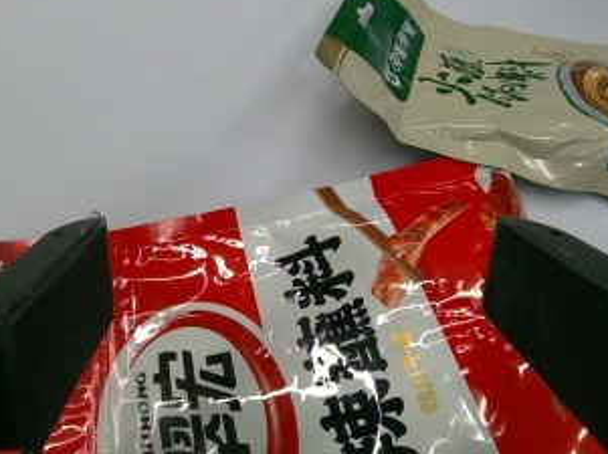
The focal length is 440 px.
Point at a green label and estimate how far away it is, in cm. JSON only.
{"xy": [374, 25], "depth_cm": 21.3}
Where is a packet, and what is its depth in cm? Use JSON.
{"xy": [546, 107], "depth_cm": 18.9}
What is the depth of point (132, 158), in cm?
21.7
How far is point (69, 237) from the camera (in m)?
0.086
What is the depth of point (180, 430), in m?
0.141
